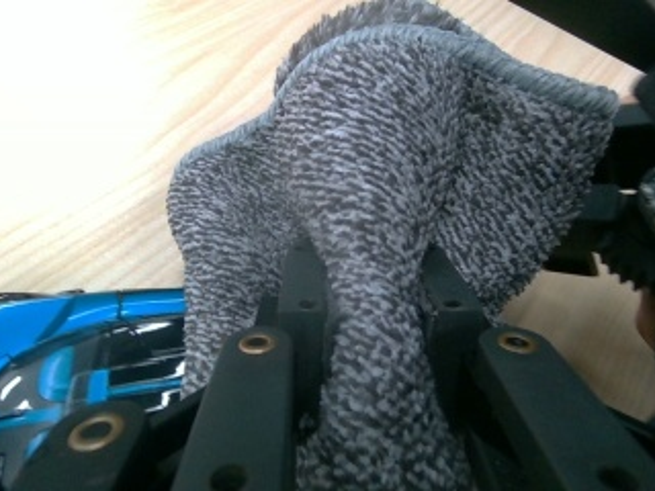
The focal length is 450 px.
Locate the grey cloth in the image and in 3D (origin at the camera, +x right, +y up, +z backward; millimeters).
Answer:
(398,154), at (13, 17, -84)

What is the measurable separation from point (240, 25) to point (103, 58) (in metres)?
0.073

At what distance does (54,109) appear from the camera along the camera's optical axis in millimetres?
184

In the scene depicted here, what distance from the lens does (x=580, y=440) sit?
4.9 cm

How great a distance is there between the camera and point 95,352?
0.360 feet

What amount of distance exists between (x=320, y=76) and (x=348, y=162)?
2.1 centimetres

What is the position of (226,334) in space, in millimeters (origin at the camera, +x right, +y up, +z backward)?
(-22, -19, -95)

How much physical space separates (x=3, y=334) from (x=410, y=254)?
104 mm

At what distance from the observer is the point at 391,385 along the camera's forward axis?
69 millimetres

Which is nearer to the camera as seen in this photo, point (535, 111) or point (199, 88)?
point (535, 111)

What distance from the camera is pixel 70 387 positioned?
0.343ft

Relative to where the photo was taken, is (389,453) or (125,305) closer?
(389,453)

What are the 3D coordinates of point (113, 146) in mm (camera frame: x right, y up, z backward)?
(-87, 41, -179)

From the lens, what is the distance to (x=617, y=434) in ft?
0.164

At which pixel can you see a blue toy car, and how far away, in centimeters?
(19, 369), 10.7 centimeters

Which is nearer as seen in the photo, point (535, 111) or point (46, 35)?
point (535, 111)

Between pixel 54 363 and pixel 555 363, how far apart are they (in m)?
0.111

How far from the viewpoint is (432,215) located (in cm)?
8.8

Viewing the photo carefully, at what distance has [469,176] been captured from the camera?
0.094 meters
